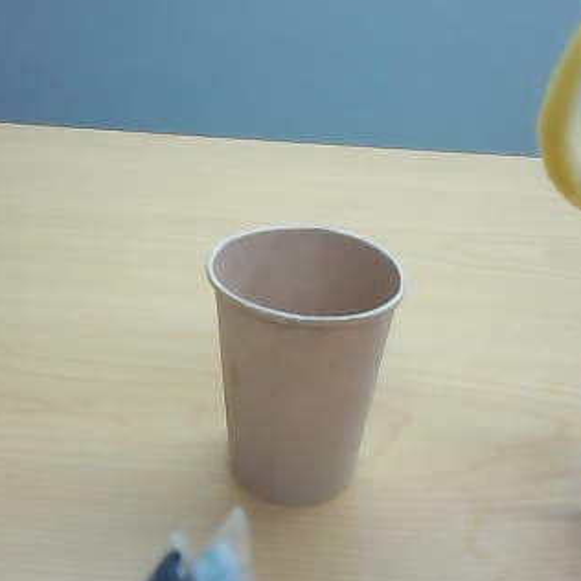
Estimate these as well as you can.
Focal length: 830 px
Estimate the physical length of the paper cup from the picture. Report lengths in metres. No need to be exact. ~0.11 metres.
